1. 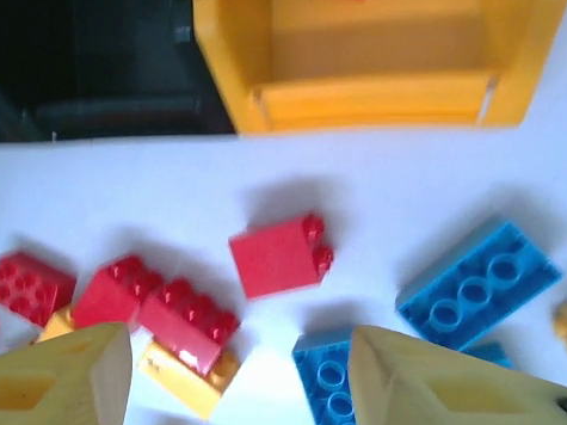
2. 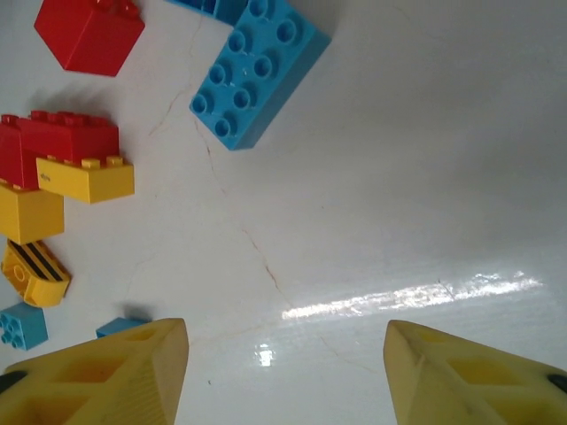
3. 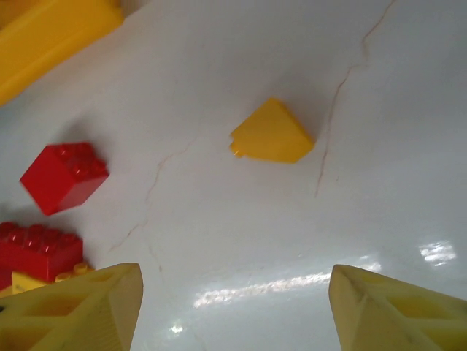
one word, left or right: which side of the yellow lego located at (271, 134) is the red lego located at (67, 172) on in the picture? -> Left
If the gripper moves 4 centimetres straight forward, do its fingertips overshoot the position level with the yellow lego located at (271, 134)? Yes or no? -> No
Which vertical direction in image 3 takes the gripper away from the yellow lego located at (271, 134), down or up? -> Down
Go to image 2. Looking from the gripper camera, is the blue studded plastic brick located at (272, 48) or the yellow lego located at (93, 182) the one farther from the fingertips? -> The yellow lego
